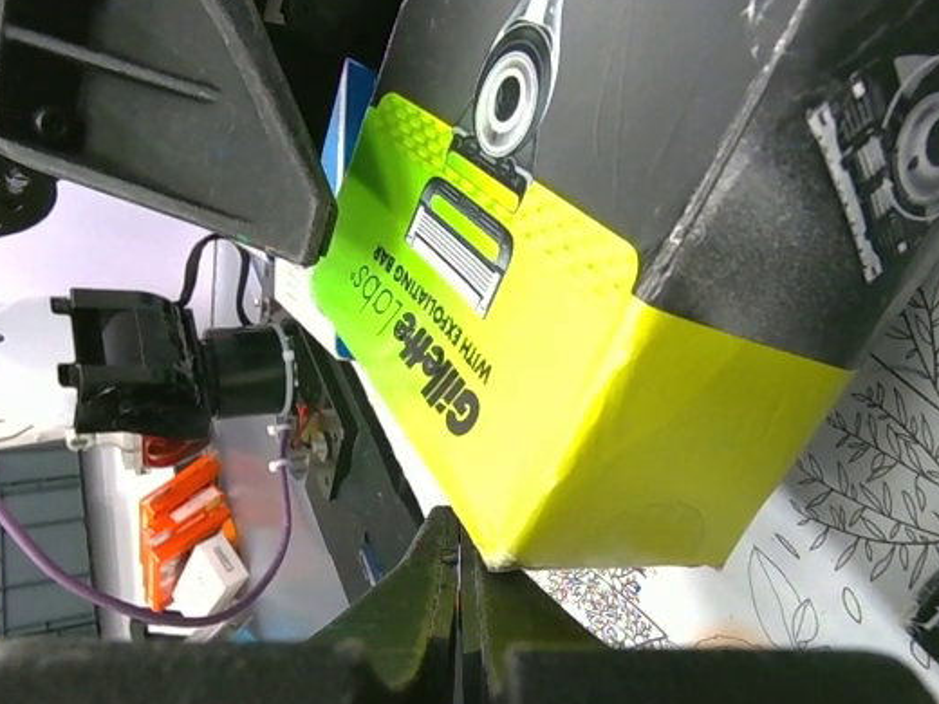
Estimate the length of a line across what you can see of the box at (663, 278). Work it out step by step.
Physical size: about 11.6 cm
Opposite edges: (315, 278), (920, 278)
Apparent size = 920 - 315 = 605 px
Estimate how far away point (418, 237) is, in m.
0.131
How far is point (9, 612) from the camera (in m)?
2.273
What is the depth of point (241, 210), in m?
0.131
